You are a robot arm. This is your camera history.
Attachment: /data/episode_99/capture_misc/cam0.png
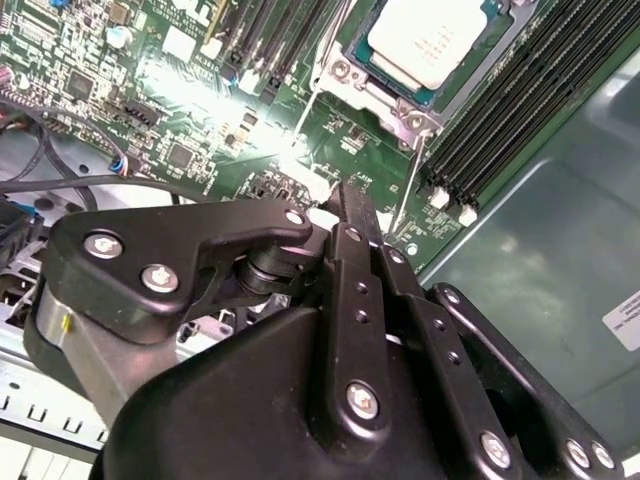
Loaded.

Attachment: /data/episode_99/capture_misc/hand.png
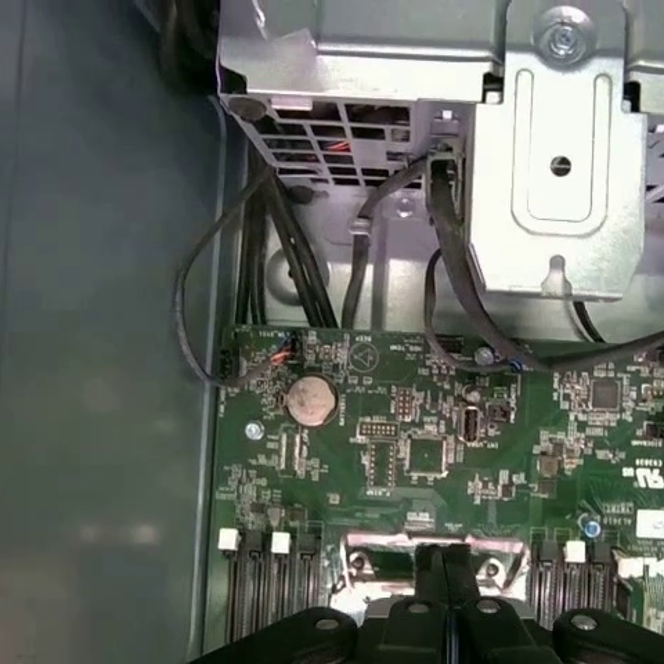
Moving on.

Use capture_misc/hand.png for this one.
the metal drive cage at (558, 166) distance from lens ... 6.2 inches.
